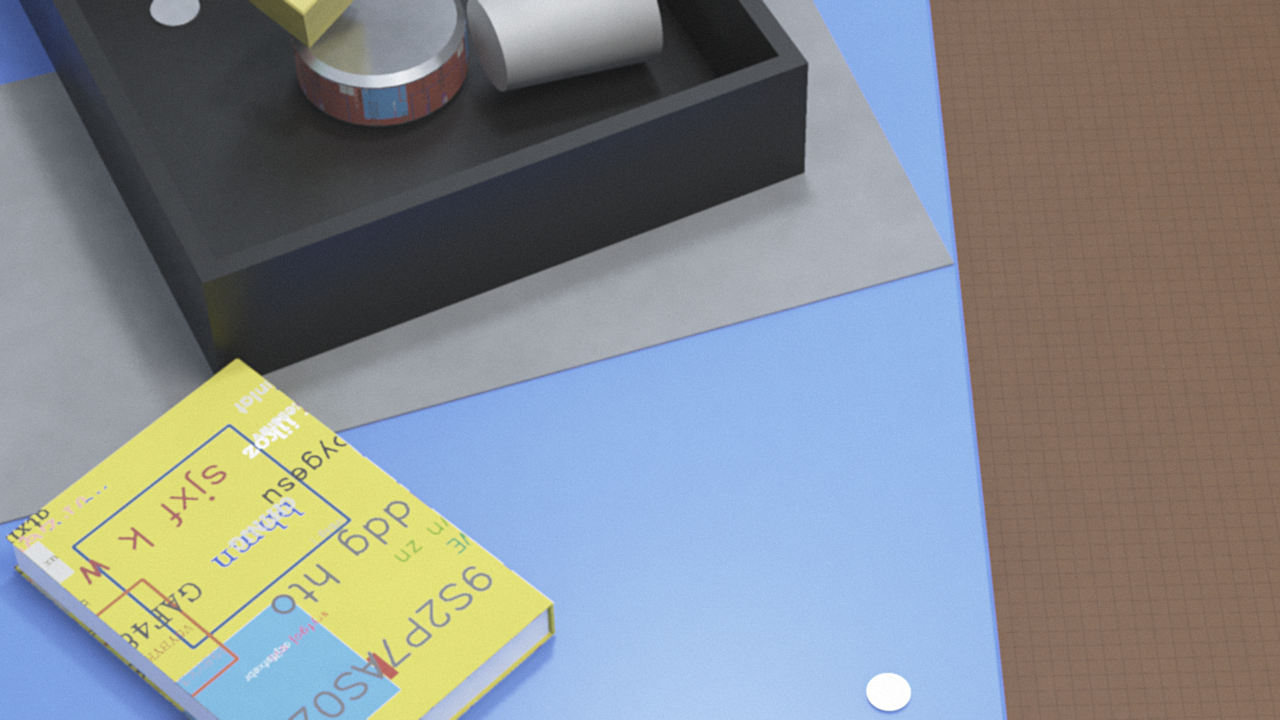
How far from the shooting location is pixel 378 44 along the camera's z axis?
61.34 inches

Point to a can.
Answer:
[386, 61]

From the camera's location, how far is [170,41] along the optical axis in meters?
1.61

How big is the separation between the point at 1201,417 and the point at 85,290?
1093 millimetres

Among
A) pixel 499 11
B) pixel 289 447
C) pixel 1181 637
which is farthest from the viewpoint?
pixel 1181 637

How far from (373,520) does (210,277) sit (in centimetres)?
13.0

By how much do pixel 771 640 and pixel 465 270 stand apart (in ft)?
0.78

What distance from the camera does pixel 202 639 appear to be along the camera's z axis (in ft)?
4.45

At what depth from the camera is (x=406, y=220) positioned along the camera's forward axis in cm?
144.5

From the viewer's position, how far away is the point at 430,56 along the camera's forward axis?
1552 millimetres

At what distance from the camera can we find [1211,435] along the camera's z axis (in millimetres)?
2359

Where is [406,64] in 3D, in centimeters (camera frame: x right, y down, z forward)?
(-11.2, -14.2, 154.9)

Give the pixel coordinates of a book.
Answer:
(277, 571)

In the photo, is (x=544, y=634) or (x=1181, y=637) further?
(x=1181, y=637)

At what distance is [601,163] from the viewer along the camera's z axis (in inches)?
58.19

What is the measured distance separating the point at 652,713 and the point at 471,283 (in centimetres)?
24.5

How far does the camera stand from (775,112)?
1509 millimetres

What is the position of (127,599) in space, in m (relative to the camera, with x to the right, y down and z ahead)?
(-0.218, 0.102, 1.370)

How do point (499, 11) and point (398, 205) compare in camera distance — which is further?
point (499, 11)
